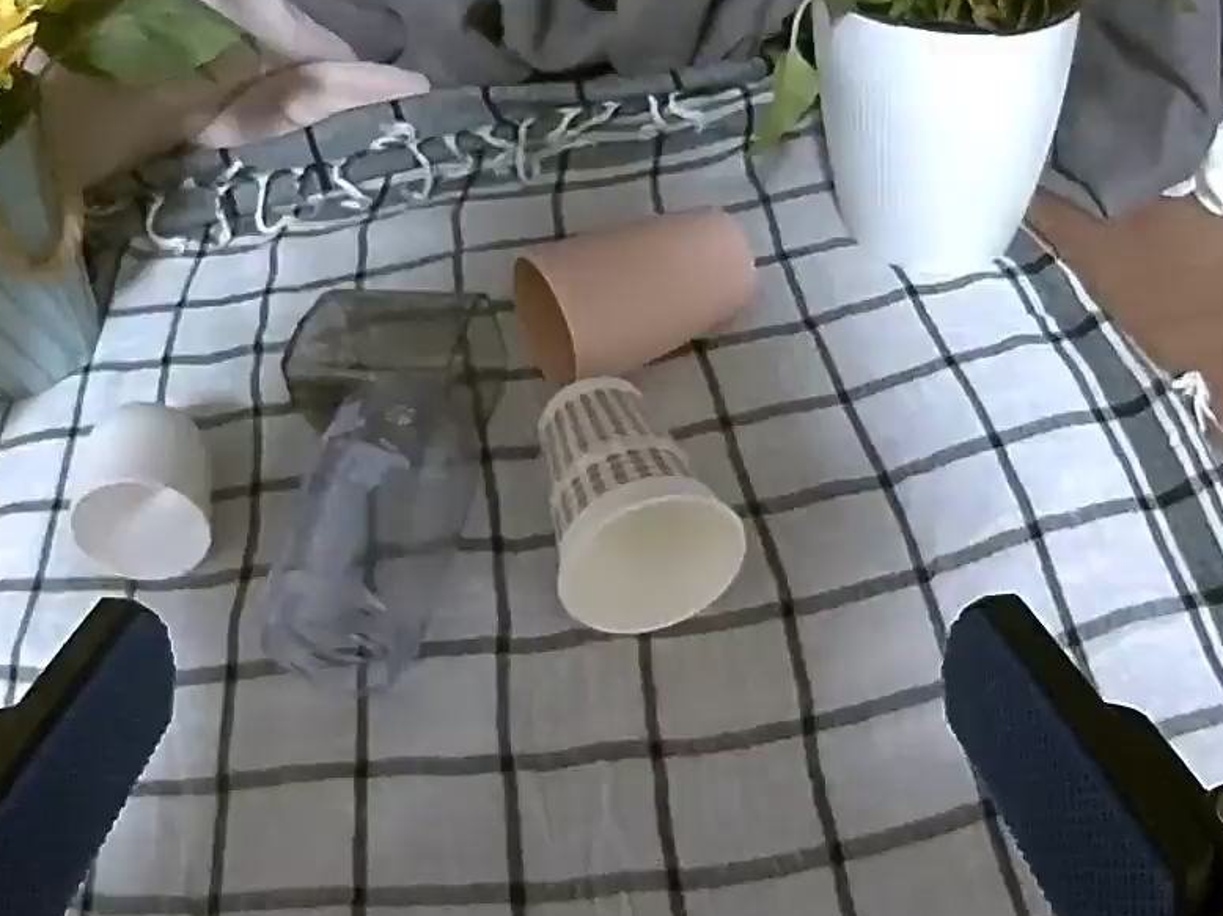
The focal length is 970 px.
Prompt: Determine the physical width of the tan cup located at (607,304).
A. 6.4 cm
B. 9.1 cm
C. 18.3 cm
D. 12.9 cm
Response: A. 6.4 cm

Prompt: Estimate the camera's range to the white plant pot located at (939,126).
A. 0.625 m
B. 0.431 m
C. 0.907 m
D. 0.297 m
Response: B. 0.431 m

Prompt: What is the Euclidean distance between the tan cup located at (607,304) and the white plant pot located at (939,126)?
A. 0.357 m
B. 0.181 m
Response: B. 0.181 m

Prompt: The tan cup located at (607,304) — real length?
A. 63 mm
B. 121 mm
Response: B. 121 mm

